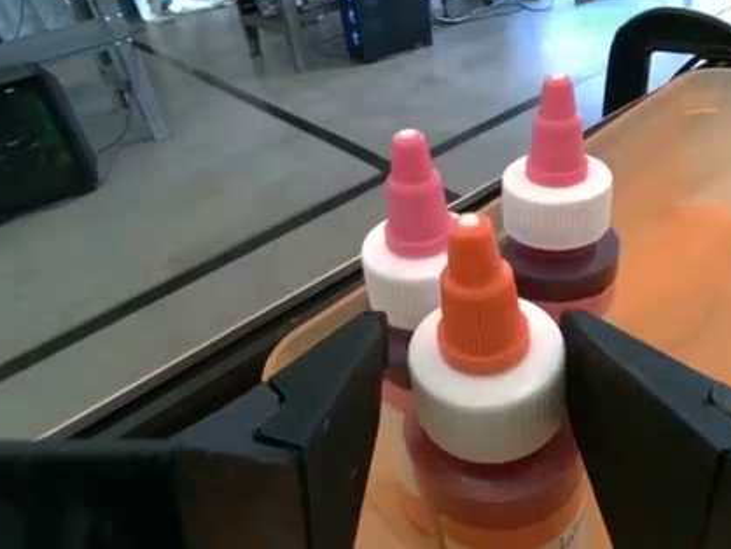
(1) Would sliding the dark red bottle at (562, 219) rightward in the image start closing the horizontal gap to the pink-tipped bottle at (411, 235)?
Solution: No.
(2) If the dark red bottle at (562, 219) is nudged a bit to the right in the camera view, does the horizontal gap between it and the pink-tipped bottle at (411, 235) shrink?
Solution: No.
